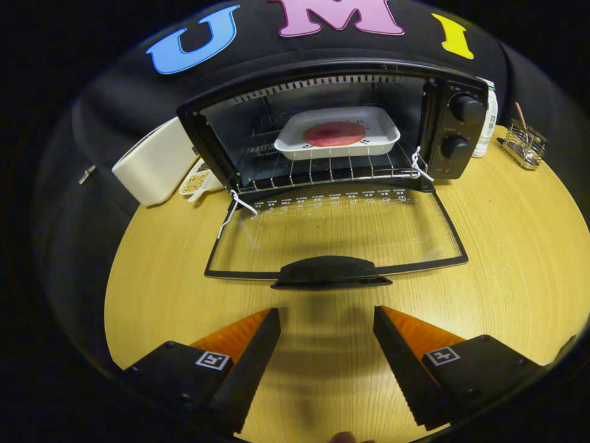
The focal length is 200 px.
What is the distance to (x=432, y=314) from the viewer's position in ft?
0.491

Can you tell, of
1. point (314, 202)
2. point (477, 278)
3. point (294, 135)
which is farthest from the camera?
point (314, 202)

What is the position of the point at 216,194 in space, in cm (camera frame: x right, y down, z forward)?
(-14.8, -5.8, 35.2)

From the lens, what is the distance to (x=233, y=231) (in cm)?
28.2

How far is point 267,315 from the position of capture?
0.449 ft

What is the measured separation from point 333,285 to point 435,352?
0.136 m

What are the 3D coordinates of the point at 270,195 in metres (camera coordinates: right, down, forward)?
(-0.034, -0.041, 0.278)

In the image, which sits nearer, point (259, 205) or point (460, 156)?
point (460, 156)

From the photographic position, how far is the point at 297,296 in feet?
0.684

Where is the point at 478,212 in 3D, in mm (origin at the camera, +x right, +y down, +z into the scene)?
(255, -19, 196)

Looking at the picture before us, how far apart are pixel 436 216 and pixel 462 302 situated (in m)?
0.133

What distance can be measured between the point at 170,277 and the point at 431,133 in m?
0.425

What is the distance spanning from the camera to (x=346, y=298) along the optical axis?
19.3cm

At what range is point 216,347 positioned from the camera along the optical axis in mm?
85

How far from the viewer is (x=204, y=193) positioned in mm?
366

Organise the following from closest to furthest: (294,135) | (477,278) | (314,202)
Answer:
(477,278) < (294,135) < (314,202)

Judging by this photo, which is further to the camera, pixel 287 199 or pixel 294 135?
pixel 287 199

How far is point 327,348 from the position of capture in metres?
0.163

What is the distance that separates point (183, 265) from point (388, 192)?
33.0 centimetres

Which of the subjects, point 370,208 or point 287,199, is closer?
point 370,208

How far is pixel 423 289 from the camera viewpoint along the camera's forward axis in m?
0.171

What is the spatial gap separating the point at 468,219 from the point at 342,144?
203 mm

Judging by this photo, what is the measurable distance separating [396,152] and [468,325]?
25.2 centimetres
